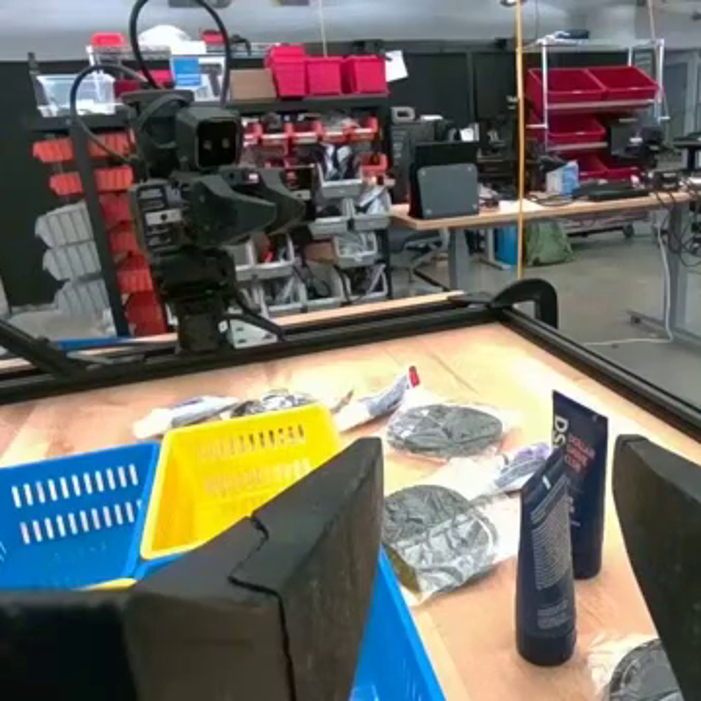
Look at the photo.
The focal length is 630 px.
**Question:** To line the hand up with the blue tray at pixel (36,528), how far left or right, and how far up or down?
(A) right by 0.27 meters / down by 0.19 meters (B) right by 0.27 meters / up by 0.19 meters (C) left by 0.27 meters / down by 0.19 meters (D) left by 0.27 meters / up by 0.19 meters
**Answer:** C

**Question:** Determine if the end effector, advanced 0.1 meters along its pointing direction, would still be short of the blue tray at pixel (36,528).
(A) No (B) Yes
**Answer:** B

